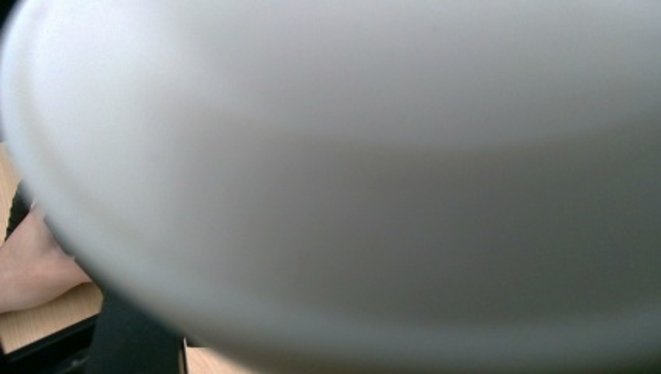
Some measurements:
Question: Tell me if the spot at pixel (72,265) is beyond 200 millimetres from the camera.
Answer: yes

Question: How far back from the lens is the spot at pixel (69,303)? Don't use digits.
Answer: two hundred fifty-three millimetres

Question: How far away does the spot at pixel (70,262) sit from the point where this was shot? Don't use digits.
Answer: two hundred fifty-four millimetres

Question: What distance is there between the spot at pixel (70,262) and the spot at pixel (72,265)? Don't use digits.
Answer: three millimetres

